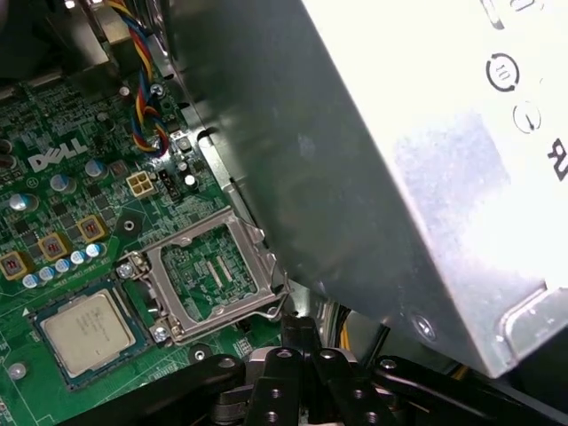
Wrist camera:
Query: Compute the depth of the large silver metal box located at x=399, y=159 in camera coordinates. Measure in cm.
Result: 5
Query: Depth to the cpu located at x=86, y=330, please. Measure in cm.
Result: 16
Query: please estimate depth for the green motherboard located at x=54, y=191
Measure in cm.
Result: 17
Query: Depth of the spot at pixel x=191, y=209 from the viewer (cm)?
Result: 18
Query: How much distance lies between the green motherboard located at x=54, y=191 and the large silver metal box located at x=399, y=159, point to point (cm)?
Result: 17
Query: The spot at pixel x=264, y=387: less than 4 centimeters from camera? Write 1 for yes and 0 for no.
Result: 0
